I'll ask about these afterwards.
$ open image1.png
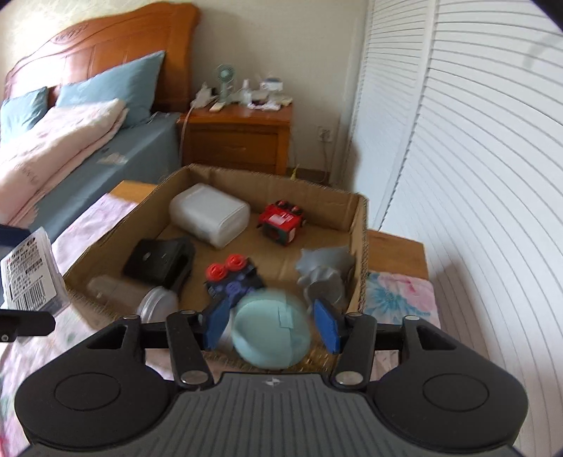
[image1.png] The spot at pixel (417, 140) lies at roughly 53 cm from the camera.
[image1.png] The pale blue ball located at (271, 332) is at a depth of 12 cm.
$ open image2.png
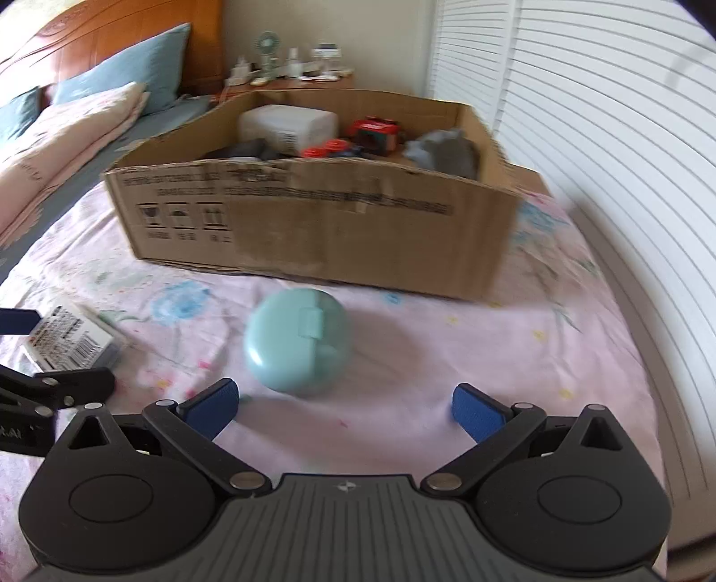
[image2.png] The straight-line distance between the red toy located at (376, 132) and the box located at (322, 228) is 19 cm.
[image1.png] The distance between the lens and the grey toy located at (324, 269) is 22 cm.
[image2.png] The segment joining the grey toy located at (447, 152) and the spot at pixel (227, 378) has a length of 20 cm.
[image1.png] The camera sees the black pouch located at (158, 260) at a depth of 25 cm.
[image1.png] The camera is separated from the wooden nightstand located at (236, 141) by 104 cm.
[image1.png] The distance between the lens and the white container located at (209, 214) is 30 cm.
